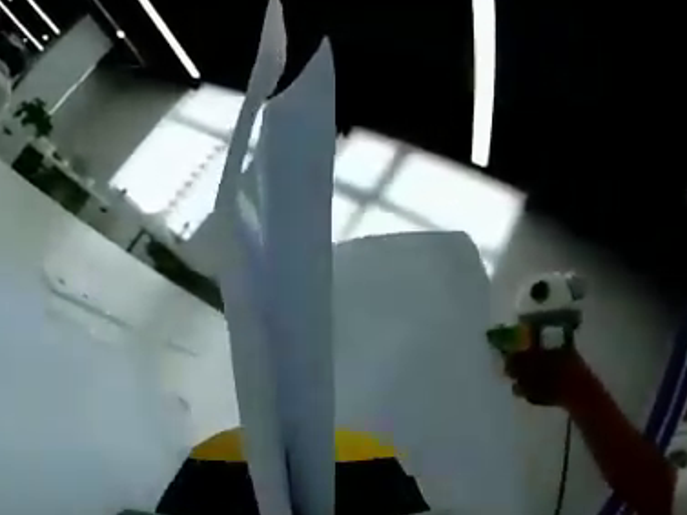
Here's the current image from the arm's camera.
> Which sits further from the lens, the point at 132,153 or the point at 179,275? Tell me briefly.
The point at 132,153 sits farther back.
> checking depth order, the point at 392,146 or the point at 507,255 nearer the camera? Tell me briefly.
I'd say the point at 507,255.
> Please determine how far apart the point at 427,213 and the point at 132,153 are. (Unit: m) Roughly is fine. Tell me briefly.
roughly 3.5 metres
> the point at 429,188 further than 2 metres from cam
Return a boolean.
True
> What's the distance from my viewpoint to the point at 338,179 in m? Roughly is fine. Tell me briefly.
The point at 338,179 sits about 3.3 metres away.
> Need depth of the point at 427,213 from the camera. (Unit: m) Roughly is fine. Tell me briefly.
Maybe 3.0 metres.
